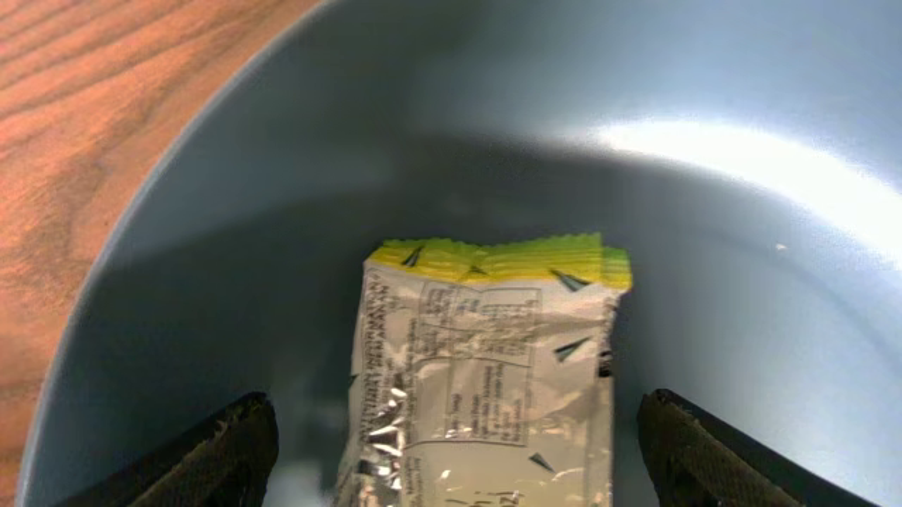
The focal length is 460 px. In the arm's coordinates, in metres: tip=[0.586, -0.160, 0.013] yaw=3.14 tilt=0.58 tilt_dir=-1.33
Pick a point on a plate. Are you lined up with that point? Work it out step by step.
Plate: at (733, 254)
Going straight down, the gripper lands at: (450, 416)
Offset right in the image ≈ 0.060 m
Offset up in the image ≈ 0.034 m
Image right, in the arm's axes = (cos(yaw), sin(yaw)) = (cos(3.14), sin(3.14)) = (-1.000, 0.002)
Image up, in the arm's axes = (-sin(yaw), cos(yaw)) = (-0.002, -1.000)
Move = offset right * image right + offset up * image up = 0.060 * (-1.000, 0.002) + 0.034 * (-0.002, -1.000) = (-0.060, -0.034) m
Target = tip + move = (0.586, -0.160) + (-0.060, -0.034) = (0.526, -0.194) m
Distance to move = sqrt((-0.060)^2 + (-0.034)^2) = 0.069 m
Lined up (within 0.02 m)? 0.069 >= 0.02, so no
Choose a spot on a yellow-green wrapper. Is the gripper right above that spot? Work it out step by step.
Yellow-green wrapper: at (485, 368)
Going straight down, the gripper lands at: (450, 416)
Offset right in the image ≈ 0.008 m
Offset up in the image ≈ 0.011 m
Image right, in the arm's axes = (cos(yaw), sin(yaw)) = (cos(3.14), sin(3.14)) = (-1.000, 0.002)
Image up, in the arm's axes = (-sin(yaw), cos(yaw)) = (-0.002, -1.000)
Move = offset right * image right + offset up * image up = 0.008 * (-1.000, 0.002) + 0.011 * (-0.002, -1.000) = (-0.008, -0.011) m
Target = tip + move = (0.586, -0.160) + (-0.008, -0.011) = (0.578, -0.171) m
Distance to move = sqrt((-0.008)^2 + (-0.011)^2) = 0.014 m
Lined up (within 0.02 m)? 0.014 < 0.02, so yes
